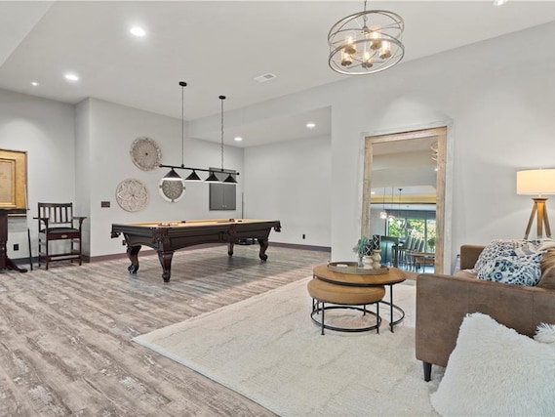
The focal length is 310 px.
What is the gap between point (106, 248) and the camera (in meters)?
6.18

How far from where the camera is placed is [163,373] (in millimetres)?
2065

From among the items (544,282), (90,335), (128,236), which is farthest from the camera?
(128,236)

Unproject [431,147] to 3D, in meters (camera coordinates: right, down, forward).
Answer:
(2.15, -0.84, 4.31)

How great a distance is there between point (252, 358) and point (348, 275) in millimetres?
1087

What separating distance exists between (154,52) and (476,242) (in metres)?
4.91

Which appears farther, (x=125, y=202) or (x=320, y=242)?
(x=320, y=242)

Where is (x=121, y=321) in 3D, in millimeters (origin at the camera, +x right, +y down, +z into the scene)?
(-1483, 1076, 2960)

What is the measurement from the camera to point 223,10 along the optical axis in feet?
10.9

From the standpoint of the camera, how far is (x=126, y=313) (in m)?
3.17

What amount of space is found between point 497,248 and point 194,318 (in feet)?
9.23

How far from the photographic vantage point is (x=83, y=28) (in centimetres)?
367

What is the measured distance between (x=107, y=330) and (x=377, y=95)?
181 inches

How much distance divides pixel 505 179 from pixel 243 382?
3746 mm

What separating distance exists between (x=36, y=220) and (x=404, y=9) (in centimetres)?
682

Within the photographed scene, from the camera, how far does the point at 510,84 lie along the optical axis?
12.2 feet

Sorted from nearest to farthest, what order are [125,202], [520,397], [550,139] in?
[520,397]
[550,139]
[125,202]

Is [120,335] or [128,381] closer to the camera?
[128,381]

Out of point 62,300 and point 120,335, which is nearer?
point 120,335

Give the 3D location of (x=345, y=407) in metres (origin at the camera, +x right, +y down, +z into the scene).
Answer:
(0.37, 1.09, 1.69)

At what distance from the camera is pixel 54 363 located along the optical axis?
2183 mm

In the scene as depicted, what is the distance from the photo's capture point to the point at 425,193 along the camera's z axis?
435 centimetres

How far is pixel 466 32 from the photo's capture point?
3729mm
